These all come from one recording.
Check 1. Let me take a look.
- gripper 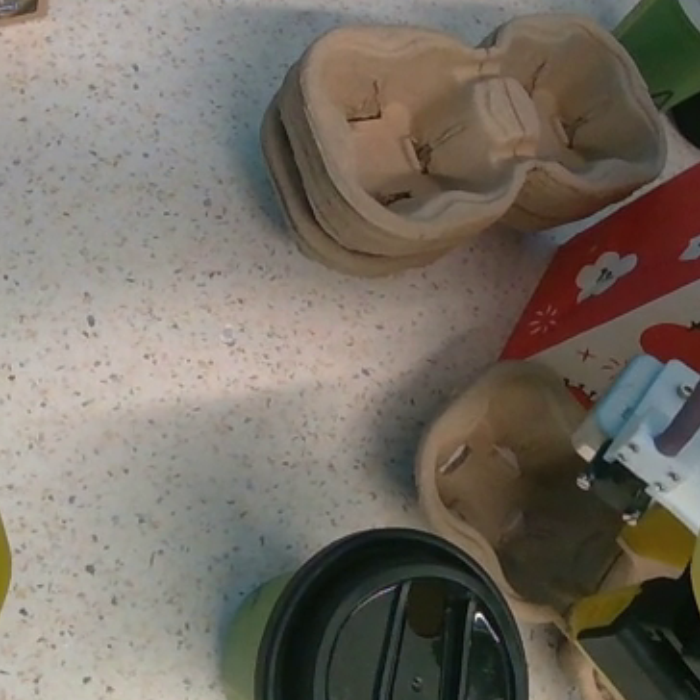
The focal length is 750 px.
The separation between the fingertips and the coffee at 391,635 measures 14.8 cm.
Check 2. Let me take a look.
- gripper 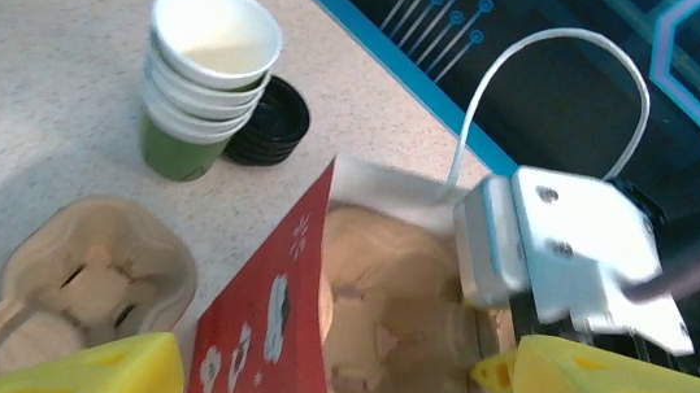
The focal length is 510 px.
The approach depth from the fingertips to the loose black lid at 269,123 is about 40.3 cm.
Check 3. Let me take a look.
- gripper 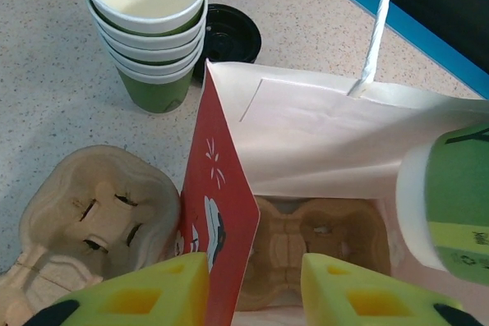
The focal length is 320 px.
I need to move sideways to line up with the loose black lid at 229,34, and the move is 3.3 cm to the left.
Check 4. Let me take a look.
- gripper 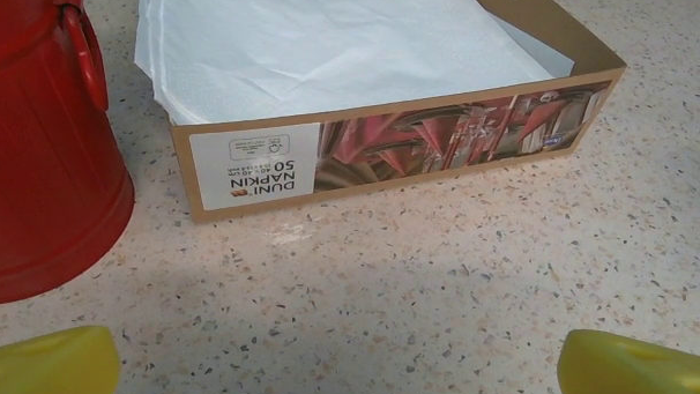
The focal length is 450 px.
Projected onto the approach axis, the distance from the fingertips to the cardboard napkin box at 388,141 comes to 11.8 cm.
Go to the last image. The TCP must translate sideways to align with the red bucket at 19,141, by 9.8 cm to the left.
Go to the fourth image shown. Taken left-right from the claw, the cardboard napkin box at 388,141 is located 2.2 cm to the right.
